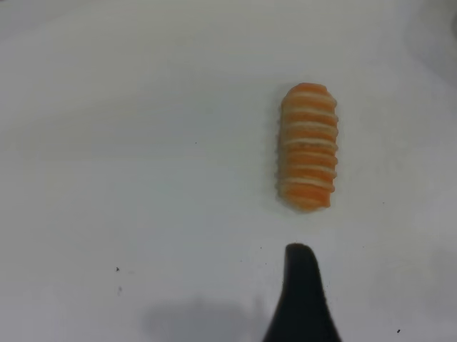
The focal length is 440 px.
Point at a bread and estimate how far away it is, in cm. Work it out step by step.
Location: (308, 145)
Endpoints: (305, 211), (309, 83)
Apparent span = √((309 - 305)² + (211 - 83)²) = 128 px
Real span ≈ 14.8 cm
Depth = focal length × real span / apparent span = 440 × 14.8 / 128 = 50.9 cm
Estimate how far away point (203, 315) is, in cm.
45.0
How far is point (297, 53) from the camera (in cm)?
54.5
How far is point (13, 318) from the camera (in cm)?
44.4
